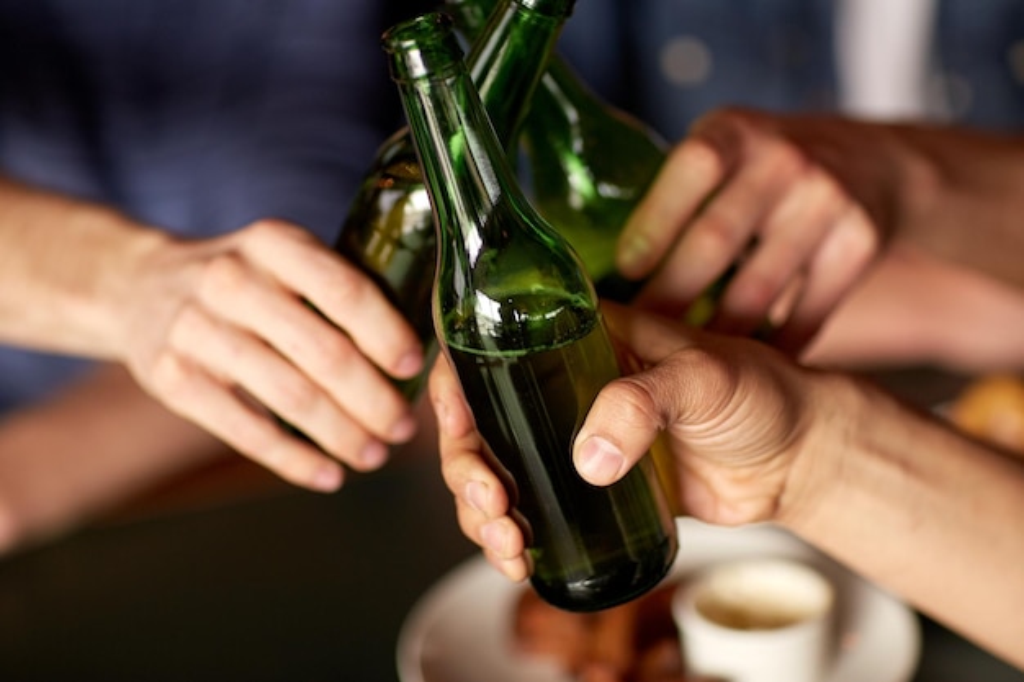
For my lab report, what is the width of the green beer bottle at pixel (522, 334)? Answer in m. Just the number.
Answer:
0.053
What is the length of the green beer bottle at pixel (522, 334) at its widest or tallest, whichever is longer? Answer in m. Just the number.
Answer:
0.215
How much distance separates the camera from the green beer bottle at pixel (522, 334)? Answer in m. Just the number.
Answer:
0.700
